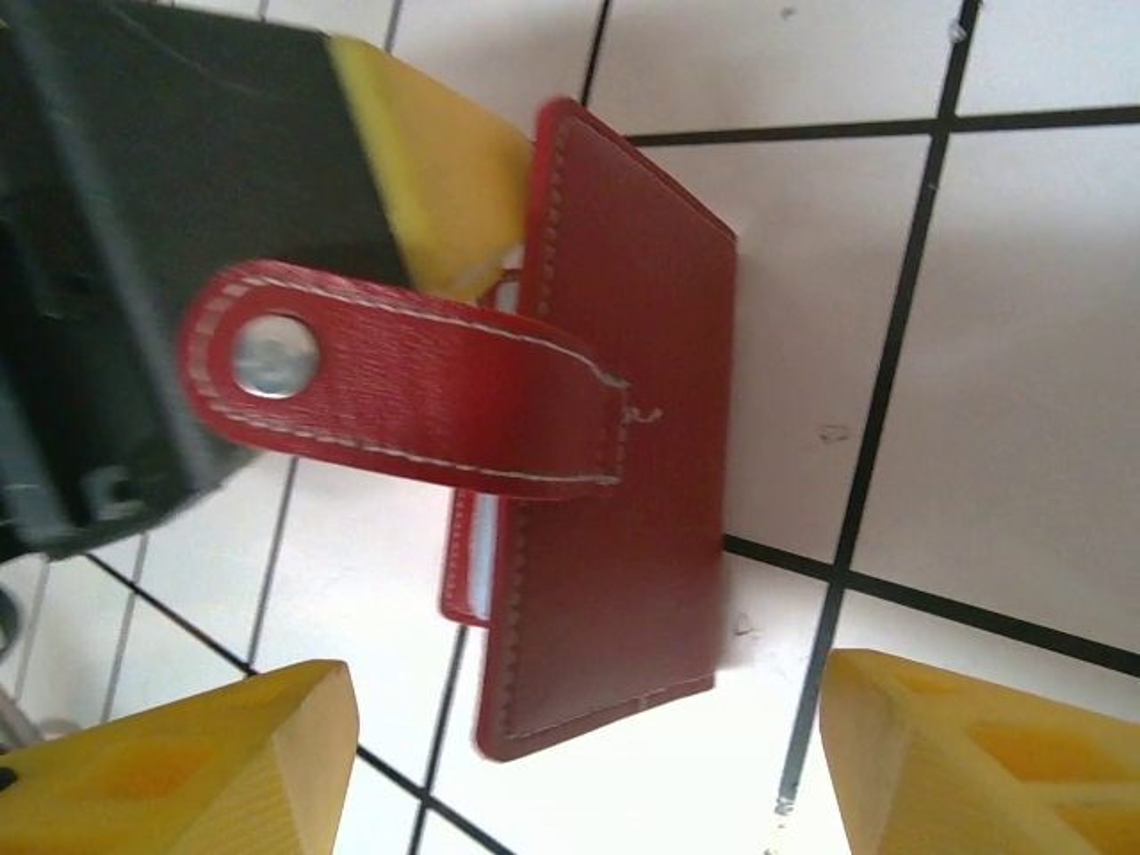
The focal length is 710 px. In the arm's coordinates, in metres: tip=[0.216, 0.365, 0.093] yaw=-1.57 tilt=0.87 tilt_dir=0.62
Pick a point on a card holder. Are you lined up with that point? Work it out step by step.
Card holder: at (617, 535)
Spot straight below the gripper: (786, 647)
Offset right in the picture ≈ -0.012 m
Offset up in the picture ≈ 0.023 m
Picture right, in the arm's axes = (cos(yaw), sin(yaw)) = (cos(-1.57), sin(-1.57)) = (0.001, -1.000)
Picture up, in the arm's axes = (-sin(yaw), cos(yaw)) = (1.000, 0.001)
Move = offset right * picture right + offset up * picture up = -0.012 * (0.001, -1.000) + 0.023 * (1.000, 0.001) = (0.023, 0.012) m
New position = tip + move = (0.216, 0.365) + (0.023, 0.012) = (0.239, 0.377) m
Distance to move = sqrt(0.023^2 + 0.012^2) = 0.026 m
Lined up (within 0.02 m)? 0.026 >= 0.02, so no
